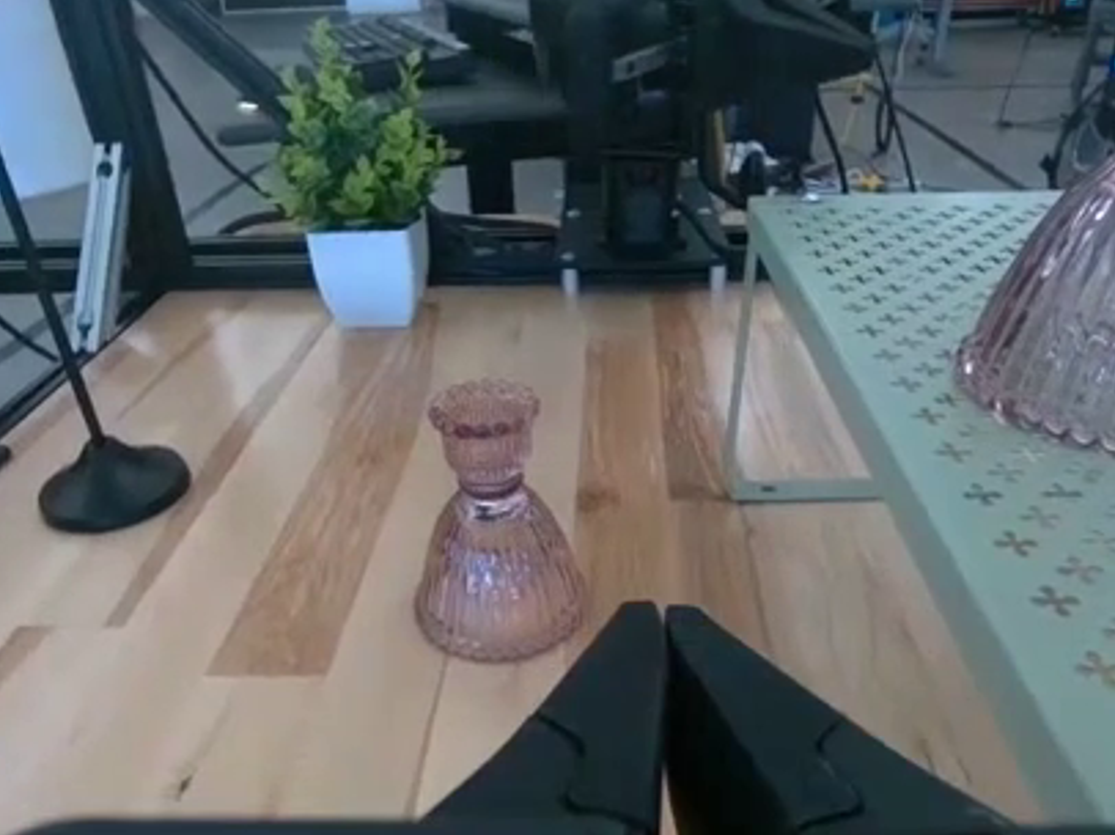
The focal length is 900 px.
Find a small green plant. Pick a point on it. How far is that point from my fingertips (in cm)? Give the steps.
Where the fingertips would meet: pixel (664, 643), depth ≈ 10.9 cm
Small green plant: pixel (361, 152), depth ≈ 53.1 cm
Ahead = object depth − fingertip depth = 53.1 − 10.9 = 42.2 cm
Right of the fingertips ≈ -13.9 cm
Down from the fingertips ≈ -21.9 cm
Distance = √(ahead² + right² + down²) = √(42.2² + (-13.9)² + (-21.9)²) = 49.5 cm
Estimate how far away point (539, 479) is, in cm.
43.5
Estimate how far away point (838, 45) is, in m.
0.416
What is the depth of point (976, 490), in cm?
17.5
